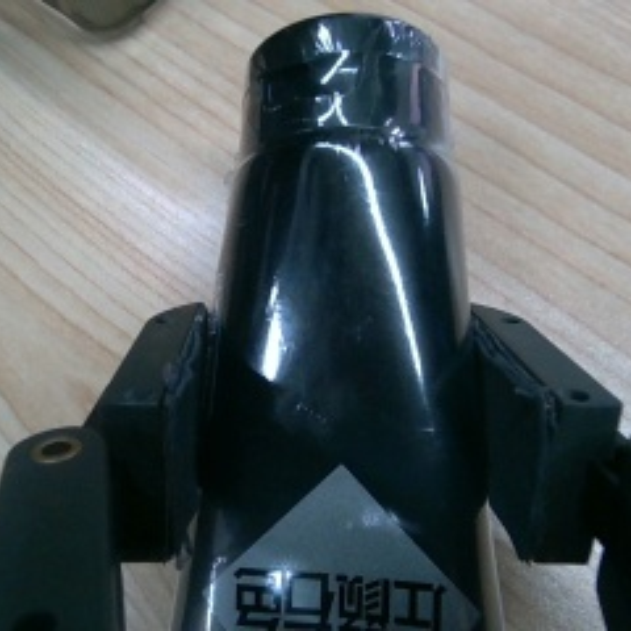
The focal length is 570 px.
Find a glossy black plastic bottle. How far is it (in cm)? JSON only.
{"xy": [343, 301], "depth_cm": 7.8}
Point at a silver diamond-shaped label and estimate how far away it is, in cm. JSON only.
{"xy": [335, 571], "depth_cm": 7.0}
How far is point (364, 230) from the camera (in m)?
0.080
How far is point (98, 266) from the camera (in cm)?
13.0
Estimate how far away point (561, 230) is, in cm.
12.0
